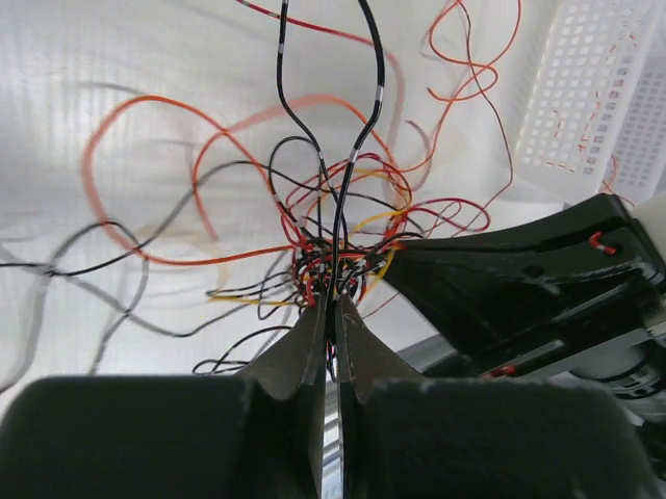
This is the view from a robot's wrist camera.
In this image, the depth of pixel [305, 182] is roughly 27.3 centimetres.
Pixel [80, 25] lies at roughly 16.8 centimetres from the camera.
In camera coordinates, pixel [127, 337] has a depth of 22.8 centimetres.
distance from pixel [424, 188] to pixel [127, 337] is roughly 26.7 centimetres
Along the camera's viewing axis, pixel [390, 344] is 42.4 centimetres out.
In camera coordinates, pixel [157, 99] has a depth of 19.6 centimetres.
